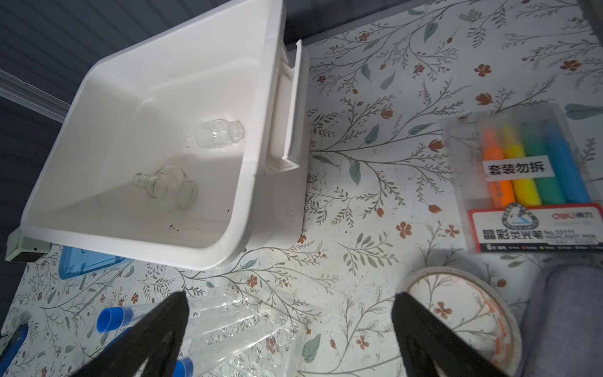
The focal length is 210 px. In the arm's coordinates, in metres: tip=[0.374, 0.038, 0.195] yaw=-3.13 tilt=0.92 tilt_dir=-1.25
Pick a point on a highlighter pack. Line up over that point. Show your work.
Highlighter pack: at (528, 182)
Spot straight below the gripper: (344, 286)
Error right in the image ~ 0.184 m
Error up in the image ~ 0.087 m
Image right, in the arm's axes = (cos(yaw), sin(yaw)) = (cos(-3.13), sin(-3.13)) = (-1.000, -0.012)
Image up, in the arm's axes = (-sin(yaw), cos(yaw)) = (0.012, -1.000)
Move = error right * image right + error up * image up = 0.184 * (-1.000, -0.012) + 0.087 * (0.012, -1.000) = (-0.183, -0.089) m
Goal = tip + move = (0.374, 0.038) + (-0.183, -0.089) = (0.191, -0.051) m
Length of the move = sqrt((-0.183)**2 + (-0.089)**2) = 0.203 m
Already lined up (within 0.02 m)? 0.203 >= 0.02, so no
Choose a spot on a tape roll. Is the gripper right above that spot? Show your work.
Tape roll: at (463, 319)
Spot straight below the gripper: (344, 286)
Error right in the image ~ 0.110 m
Error up in the image ~ -0.027 m
Image right, in the arm's axes = (cos(yaw), sin(yaw)) = (cos(-3.13), sin(-3.13)) = (-1.000, -0.012)
Image up, in the arm's axes = (-sin(yaw), cos(yaw)) = (0.012, -1.000)
Move = error right * image right + error up * image up = 0.110 * (-1.000, -0.012) + (-0.027) * (0.012, -1.000) = (-0.110, 0.026) m
Goal = tip + move = (0.374, 0.038) + (-0.110, 0.026) = (0.264, 0.064) m
Length of the move = sqrt((-0.110)**2 + 0.026**2) = 0.113 m
Lined up (within 0.02 m)? 0.113 >= 0.02, so no
